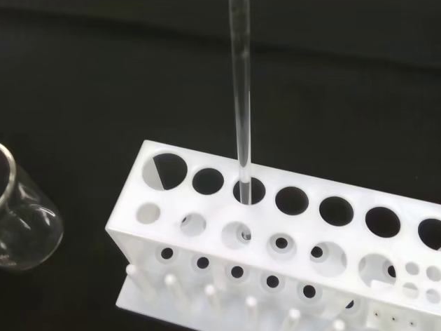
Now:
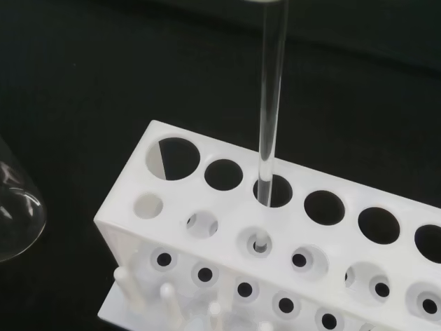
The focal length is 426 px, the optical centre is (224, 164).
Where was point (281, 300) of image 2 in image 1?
[268, 277]
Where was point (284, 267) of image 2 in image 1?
[262, 252]
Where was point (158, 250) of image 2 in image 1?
[161, 246]
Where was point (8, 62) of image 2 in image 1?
[10, 90]
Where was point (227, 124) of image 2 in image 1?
[211, 129]
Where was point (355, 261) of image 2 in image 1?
[317, 241]
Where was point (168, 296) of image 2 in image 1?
[171, 284]
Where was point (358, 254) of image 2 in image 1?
[320, 236]
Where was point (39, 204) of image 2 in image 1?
[55, 215]
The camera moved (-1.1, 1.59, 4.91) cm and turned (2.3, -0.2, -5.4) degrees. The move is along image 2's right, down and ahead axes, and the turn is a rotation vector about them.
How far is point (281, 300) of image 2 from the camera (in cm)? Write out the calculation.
Same point in image 1: (268, 277)
Lens distortion: small
Corrected for the turn = (268, 277) rotated by (-2.3, 0.2, 5.4) degrees = (258, 299)
Disparity in x = 258 - 281 = -23 px
Pixels from centre = 258 - 224 = 34 px
Depth = (focal length * move right - pixels from centre * move ahead) / disparity = (426 * (-1.1) - 34 * 4.91) / (-23) = (-468.6 - 166.94) / (-23) = -635.54 / (-23) = 27.6 cm
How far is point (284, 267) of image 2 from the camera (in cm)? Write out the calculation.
Same point in image 1: (262, 252)
Lens distortion: small
Corrected for the turn = (262, 252) rotated by (-2.3, 0.2, 5.4) degrees = (255, 273)
Disparity in x = 255 - 284 = -29 px
Pixels from centre = 255 - 224 = 31 px
Depth = (focal length * move right - pixels from centre * move ahead) / disparity = (426 * (-1.1) - 31 * 4.91) / (-29) = (-468.6 - 152.21) / (-29) = -620.81 / (-29) = 21.4 cm
